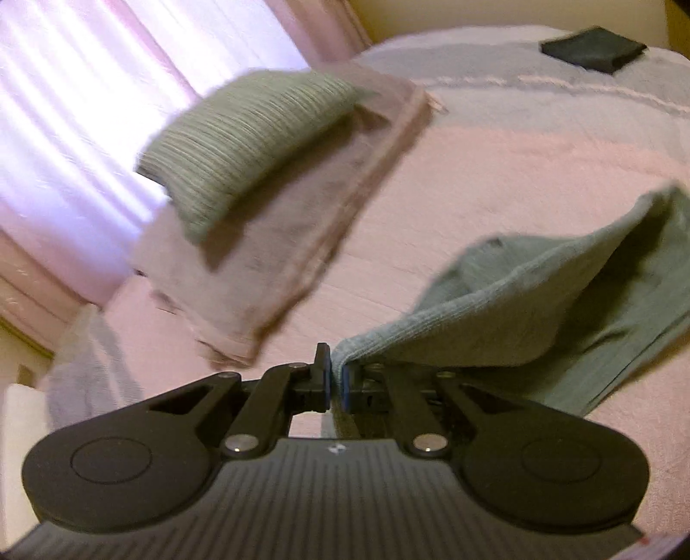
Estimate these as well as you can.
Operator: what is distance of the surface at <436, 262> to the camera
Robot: 16.9 inches
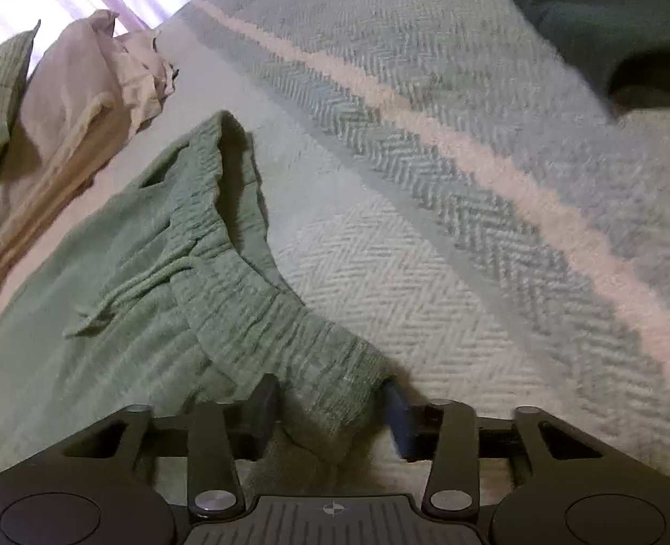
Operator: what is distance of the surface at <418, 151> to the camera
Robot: 10.2 inches
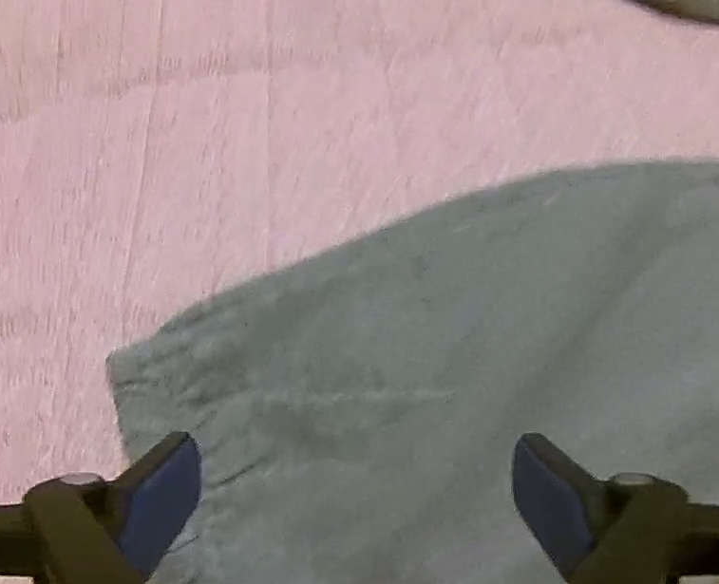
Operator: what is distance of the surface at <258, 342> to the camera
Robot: 12.3 inches
